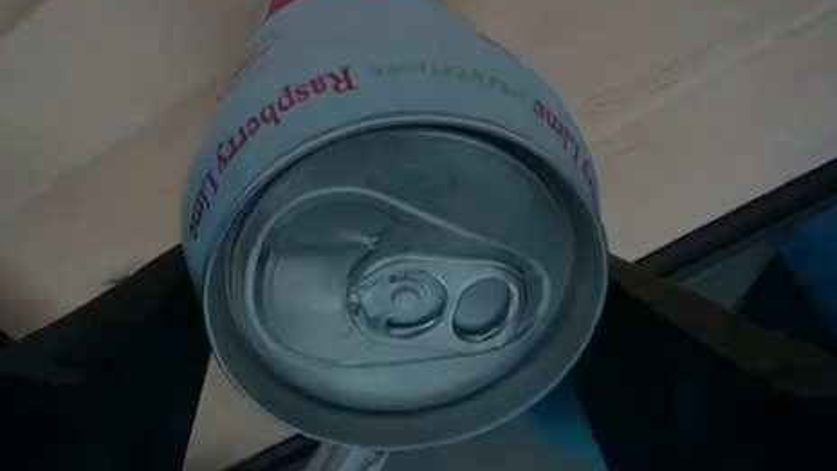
### How wide is the white canned beverage from the gripper's point of view in millimeters?
61mm

### camera to the white canned beverage distance pls
Measure in millimeters.
77mm

